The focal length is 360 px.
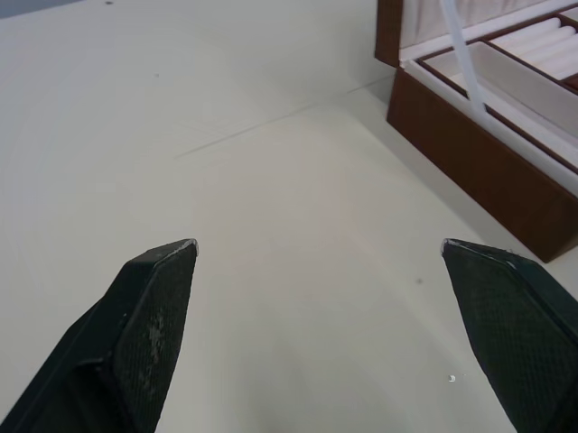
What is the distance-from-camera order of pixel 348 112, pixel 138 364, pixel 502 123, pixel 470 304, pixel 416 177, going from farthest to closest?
1. pixel 348 112
2. pixel 416 177
3. pixel 502 123
4. pixel 470 304
5. pixel 138 364

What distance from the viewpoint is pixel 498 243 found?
235mm

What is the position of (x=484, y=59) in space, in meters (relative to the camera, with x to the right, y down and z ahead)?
(0.156, -0.125, 0.280)

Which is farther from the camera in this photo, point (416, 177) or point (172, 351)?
point (416, 177)

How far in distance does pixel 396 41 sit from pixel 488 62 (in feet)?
0.26

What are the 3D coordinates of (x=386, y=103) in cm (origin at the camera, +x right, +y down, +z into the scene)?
(9.1, -10.5, 33.3)

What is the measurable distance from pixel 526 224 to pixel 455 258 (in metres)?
0.17

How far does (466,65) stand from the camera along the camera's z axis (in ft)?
0.73

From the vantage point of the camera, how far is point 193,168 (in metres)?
0.29

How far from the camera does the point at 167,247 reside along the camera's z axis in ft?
0.30

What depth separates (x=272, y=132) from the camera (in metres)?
0.31

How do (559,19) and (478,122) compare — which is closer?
(478,122)

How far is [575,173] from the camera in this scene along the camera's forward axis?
0.629 ft

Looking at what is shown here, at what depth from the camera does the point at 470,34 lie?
0.961 feet

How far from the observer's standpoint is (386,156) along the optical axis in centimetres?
29.0

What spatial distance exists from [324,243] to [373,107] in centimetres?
15.9

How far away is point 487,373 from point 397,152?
0.23 meters

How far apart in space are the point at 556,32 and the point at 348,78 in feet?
0.57

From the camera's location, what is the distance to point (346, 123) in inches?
12.53

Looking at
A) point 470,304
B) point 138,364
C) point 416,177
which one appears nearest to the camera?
point 138,364

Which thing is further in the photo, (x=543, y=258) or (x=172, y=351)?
(x=543, y=258)

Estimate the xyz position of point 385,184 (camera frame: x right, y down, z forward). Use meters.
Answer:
(0.073, -0.024, 0.272)

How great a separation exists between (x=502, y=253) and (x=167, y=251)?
3.06 inches
